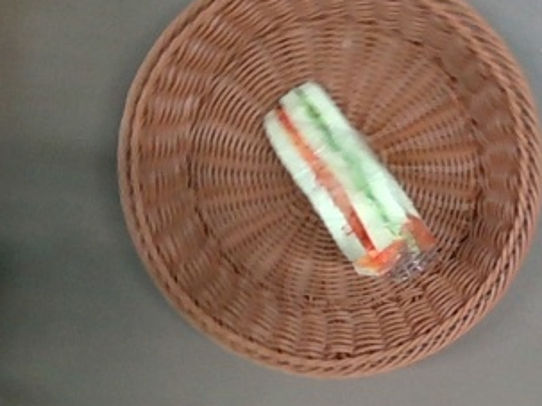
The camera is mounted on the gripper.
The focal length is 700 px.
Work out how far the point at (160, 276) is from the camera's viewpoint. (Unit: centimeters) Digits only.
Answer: 51.5
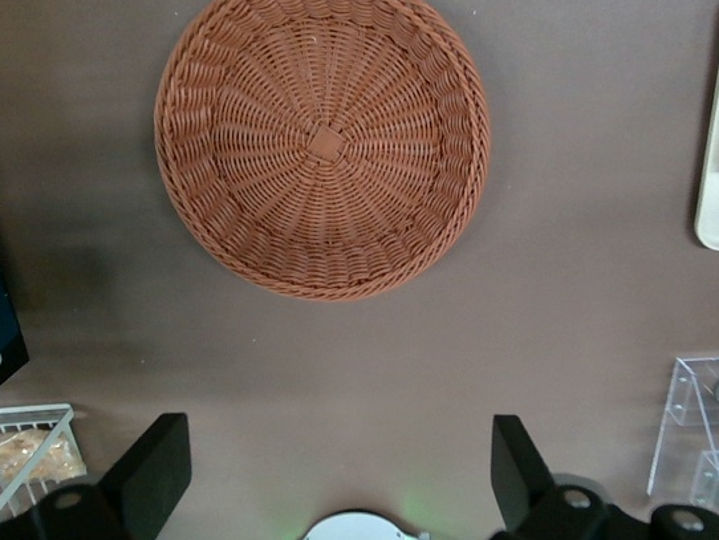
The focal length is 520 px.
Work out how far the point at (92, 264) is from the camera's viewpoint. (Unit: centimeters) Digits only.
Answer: 55.8
